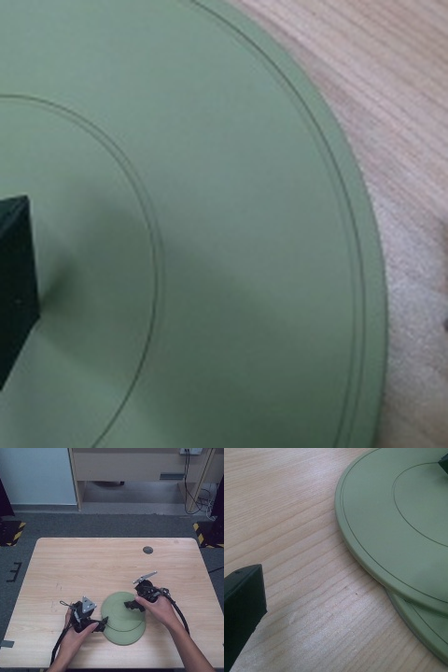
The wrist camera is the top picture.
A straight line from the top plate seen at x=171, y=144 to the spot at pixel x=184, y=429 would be five centimetres long.
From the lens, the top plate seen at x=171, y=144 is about eleven centimetres away.
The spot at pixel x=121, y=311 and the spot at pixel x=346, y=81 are seven centimetres apart.
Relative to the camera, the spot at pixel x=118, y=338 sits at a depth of ten centimetres.
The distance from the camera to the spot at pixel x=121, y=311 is ten centimetres.
